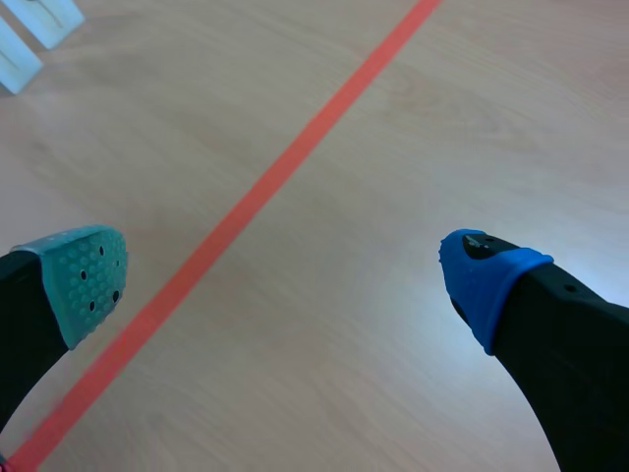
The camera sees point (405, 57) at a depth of 37 cm.
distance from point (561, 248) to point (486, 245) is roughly 23 cm
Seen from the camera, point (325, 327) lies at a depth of 27 cm.
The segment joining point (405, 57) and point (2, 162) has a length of 41 cm.
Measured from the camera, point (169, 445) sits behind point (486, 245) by 16 cm.
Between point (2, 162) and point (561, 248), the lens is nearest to point (561, 248).
